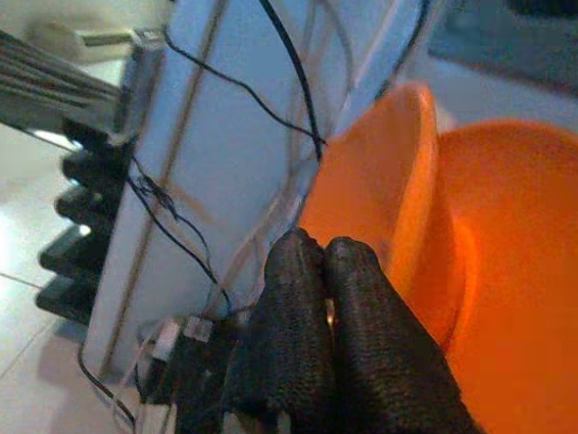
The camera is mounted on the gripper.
- farther from camera (point (339, 169) vs point (124, 336)): Point (124, 336)
- range point (124, 336) to point (318, 34): 515 millimetres
- point (318, 34) camera distance: 429 millimetres
- depth order point (274, 221) vs point (508, 126) - farther: Point (274, 221)
- straight-line distance point (402, 223) to point (508, 126): 95 millimetres
